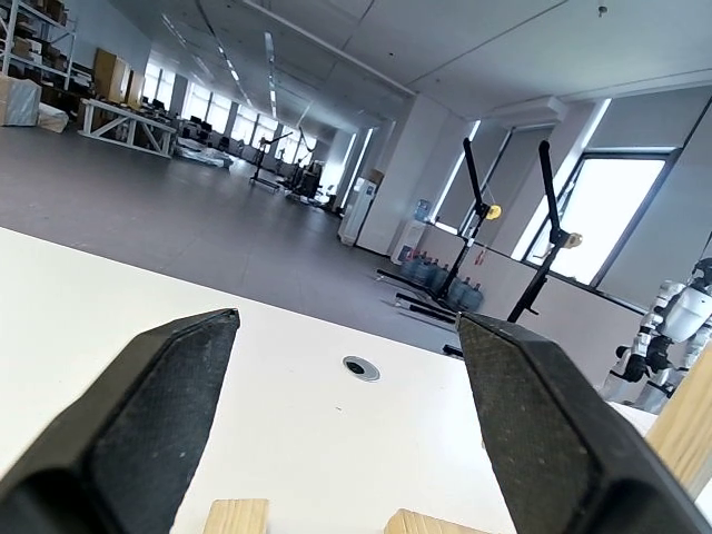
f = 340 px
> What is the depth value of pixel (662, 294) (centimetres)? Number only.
179.7
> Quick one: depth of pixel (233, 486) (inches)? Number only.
9.6
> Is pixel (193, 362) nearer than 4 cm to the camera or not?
No.
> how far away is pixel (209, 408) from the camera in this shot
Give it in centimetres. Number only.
8.5
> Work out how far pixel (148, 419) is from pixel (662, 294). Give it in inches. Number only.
94.8
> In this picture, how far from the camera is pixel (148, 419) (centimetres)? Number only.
6.0
